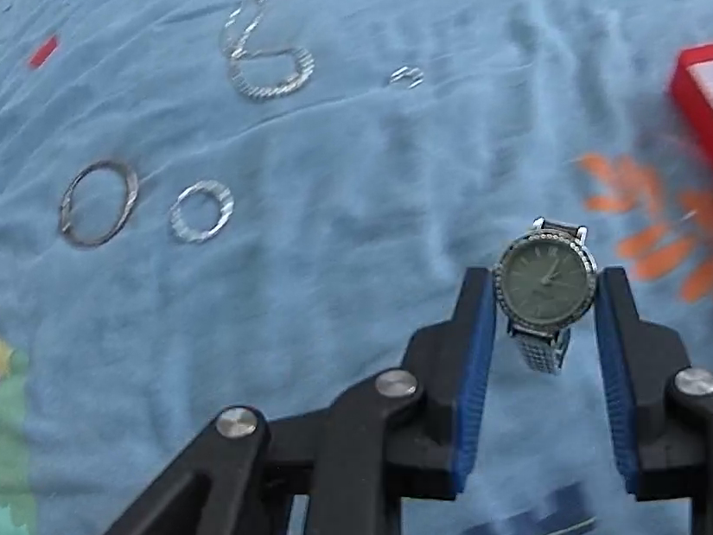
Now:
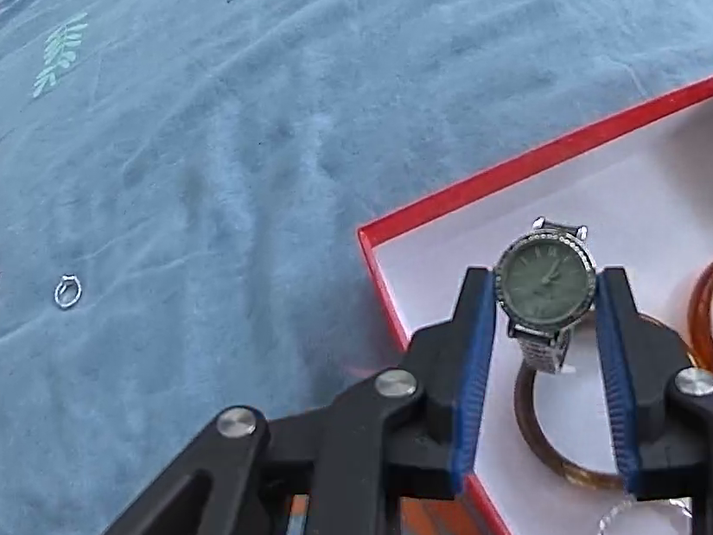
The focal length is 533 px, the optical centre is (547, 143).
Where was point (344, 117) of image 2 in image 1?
[629, 13]
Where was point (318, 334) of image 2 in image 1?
[637, 114]
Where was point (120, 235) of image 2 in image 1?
[460, 49]
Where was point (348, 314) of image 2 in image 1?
[656, 106]
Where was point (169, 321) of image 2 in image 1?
[519, 98]
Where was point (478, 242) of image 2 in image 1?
out of view
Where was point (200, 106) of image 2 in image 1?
out of view
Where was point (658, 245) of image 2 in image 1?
out of view
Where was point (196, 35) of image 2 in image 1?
out of view
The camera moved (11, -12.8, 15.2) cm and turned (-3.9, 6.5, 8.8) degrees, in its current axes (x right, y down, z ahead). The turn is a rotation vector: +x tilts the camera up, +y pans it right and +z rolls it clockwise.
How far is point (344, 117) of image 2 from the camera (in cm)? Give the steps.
Same point in image 1: (629, 13)
Lens distortion: too large to triangulate
Estimated depth ≈ 27.0 cm
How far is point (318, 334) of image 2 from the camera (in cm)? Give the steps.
Same point in image 1: (637, 114)
Lens distortion: too large to triangulate
Estimated depth ≈ 19.7 cm
